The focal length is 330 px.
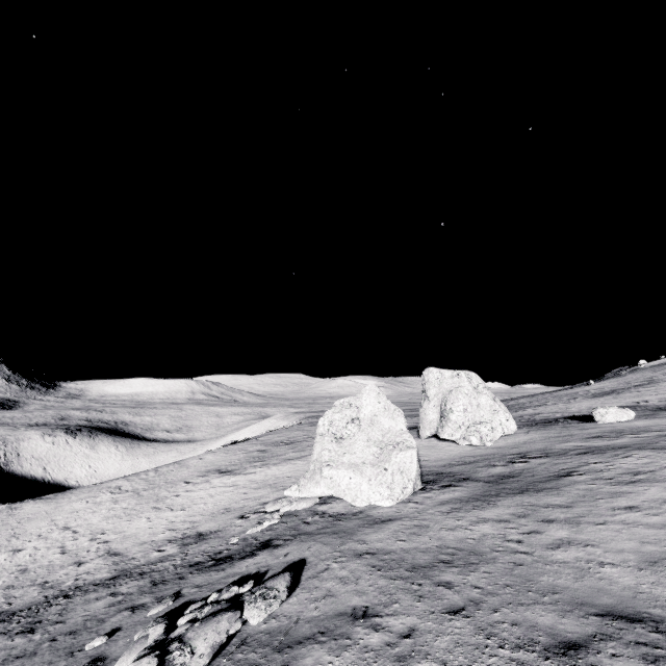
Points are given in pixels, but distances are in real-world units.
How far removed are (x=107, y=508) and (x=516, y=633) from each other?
35.8m

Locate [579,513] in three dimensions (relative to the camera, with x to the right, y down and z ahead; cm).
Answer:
(840, 616, 1137)

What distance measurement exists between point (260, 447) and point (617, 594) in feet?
128

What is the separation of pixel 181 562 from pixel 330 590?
33.3ft

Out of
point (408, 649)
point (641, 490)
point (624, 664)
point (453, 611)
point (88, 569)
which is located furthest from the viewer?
point (88, 569)

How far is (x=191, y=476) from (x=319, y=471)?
79.5 feet

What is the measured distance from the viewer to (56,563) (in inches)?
853

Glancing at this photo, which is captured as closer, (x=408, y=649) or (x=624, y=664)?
(x=624, y=664)

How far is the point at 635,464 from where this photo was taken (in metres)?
14.2

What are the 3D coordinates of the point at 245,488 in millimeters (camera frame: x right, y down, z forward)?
(-7200, 12738, 27266)

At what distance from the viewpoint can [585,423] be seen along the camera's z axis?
2680 cm

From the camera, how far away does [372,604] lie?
28.4ft

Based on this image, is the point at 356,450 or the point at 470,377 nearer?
the point at 356,450

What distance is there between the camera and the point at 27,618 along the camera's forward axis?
1487cm

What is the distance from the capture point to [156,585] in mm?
14242

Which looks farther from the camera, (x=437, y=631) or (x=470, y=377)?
(x=470, y=377)

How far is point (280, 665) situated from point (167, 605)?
701cm

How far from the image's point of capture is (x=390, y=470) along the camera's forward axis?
16438 millimetres

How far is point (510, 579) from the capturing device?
872cm

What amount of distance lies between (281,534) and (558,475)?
1295 centimetres

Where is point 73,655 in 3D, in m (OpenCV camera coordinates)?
(-8.11, 10.06, 10.40)

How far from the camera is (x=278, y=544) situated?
47.0ft

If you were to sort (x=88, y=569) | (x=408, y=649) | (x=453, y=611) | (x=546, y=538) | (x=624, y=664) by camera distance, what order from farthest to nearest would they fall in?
1. (x=88, y=569)
2. (x=546, y=538)
3. (x=453, y=611)
4. (x=408, y=649)
5. (x=624, y=664)
